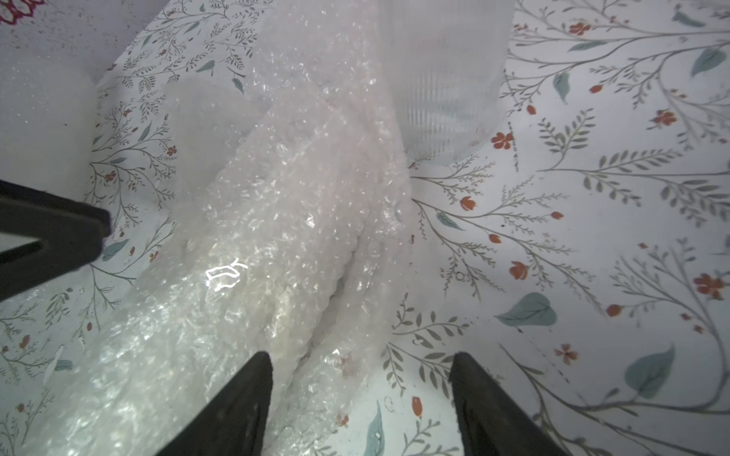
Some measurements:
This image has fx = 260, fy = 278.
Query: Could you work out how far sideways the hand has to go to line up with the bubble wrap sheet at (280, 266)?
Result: left: 47 mm
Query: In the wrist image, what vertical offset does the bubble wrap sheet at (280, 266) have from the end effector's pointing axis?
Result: up: 4 mm
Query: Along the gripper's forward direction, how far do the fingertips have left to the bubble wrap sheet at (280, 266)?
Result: roughly 55 mm
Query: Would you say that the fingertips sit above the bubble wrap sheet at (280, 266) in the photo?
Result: no
